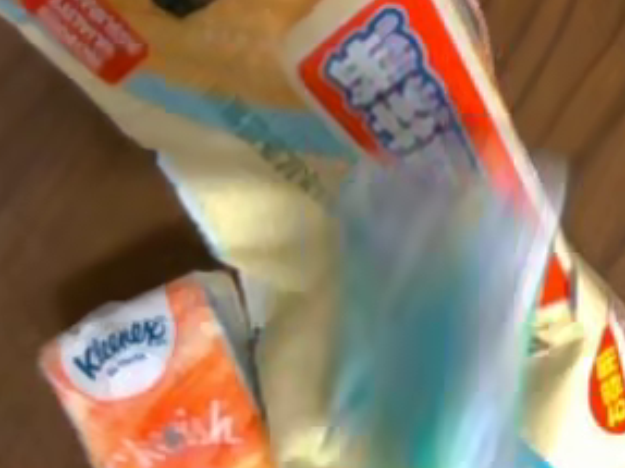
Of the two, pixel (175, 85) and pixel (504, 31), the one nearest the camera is pixel (175, 85).
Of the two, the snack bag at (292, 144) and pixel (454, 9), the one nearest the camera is pixel (454, 9).
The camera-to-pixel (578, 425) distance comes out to 163 millimetres.
